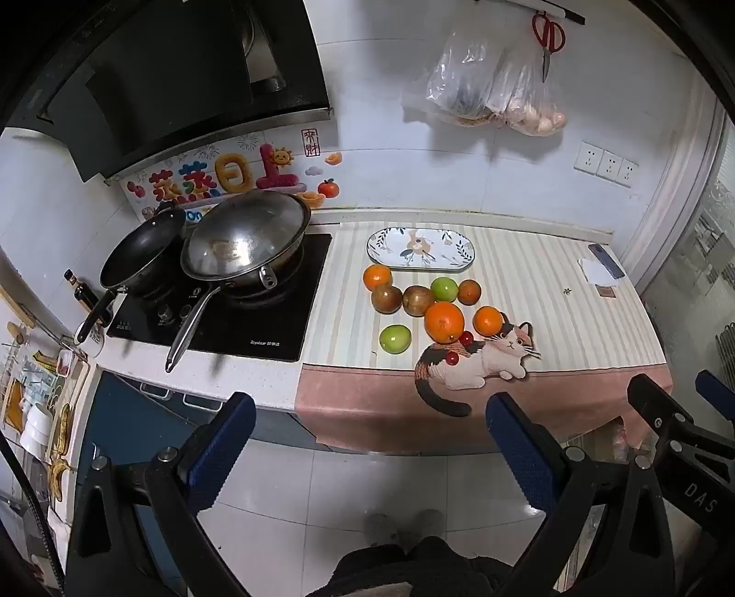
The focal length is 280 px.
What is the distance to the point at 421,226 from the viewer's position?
0.78 m

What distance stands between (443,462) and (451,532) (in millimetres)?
332

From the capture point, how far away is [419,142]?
598mm

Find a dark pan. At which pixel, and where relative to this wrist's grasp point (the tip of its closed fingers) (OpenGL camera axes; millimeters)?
(137, 258), offset (-745, 207, -516)

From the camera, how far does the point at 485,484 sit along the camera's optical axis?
3.287ft

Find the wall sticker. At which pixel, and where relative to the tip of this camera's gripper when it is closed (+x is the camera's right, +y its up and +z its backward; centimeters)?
[223, 178], offset (-43.9, 43.0, -54.7)

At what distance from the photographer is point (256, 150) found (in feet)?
2.02

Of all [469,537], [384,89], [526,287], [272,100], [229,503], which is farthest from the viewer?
[229,503]

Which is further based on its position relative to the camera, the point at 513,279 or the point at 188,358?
the point at 513,279

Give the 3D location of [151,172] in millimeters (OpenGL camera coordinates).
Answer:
(-717, 454, -615)

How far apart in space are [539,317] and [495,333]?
0.475 feet

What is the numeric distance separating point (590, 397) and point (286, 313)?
69.7cm

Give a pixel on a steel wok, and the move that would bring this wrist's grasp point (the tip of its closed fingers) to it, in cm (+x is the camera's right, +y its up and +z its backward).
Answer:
(248, 239), offset (-24.2, 18.0, -37.1)

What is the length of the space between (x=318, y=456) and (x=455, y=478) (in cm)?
61.3

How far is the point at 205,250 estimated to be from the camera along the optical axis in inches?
18.95

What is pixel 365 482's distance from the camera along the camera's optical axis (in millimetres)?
1047

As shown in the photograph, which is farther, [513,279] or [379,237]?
[379,237]

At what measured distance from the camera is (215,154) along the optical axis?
610 mm

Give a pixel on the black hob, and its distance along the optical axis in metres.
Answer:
[258, 312], 0.609 metres

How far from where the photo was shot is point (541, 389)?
47.3cm

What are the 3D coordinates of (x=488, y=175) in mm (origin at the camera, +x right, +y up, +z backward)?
(314, 374, -652)
